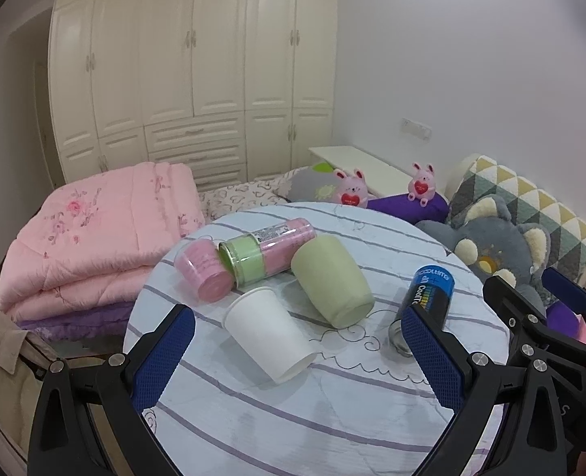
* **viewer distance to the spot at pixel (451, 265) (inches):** 15.1
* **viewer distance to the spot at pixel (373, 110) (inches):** 60.2
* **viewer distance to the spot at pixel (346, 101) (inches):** 69.6
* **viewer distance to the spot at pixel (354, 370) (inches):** 9.5
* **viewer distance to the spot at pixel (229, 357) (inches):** 9.9
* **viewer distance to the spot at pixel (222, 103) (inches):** 63.5
